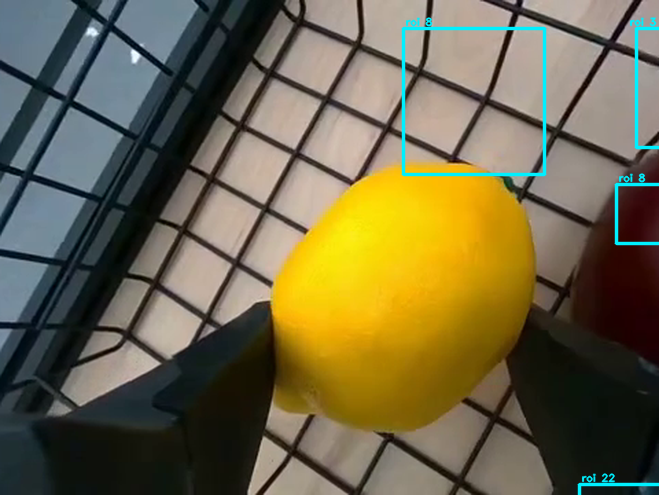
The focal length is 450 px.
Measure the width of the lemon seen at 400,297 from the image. I'd estimate 5.2 cm.
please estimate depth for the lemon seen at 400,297 Roughly 7.8 cm from the viewpoint.
